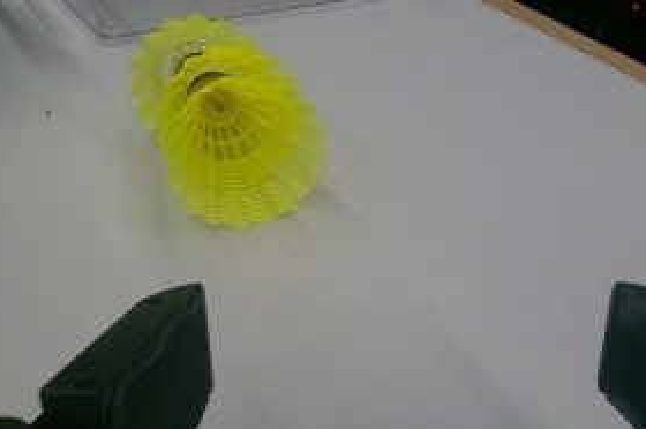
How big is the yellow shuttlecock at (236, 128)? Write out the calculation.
Physical size ≈ 7.8 cm
Edges: (214, 46), (262, 222)
Size in the image = √((262 − 214)² + (222 − 46)²) = 182 px
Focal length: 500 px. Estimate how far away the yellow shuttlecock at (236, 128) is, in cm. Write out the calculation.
Distance = focal length × physical size / size in the image = 500 × 7.8 / 182 = 21.4 cm
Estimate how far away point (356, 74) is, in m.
0.333
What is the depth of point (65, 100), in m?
0.267
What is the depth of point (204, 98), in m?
0.218
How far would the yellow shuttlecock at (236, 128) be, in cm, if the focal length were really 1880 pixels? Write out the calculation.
Distance = focal length × physical size / size in the image = 1880 × 7.8 / 182 = 80.6 cm
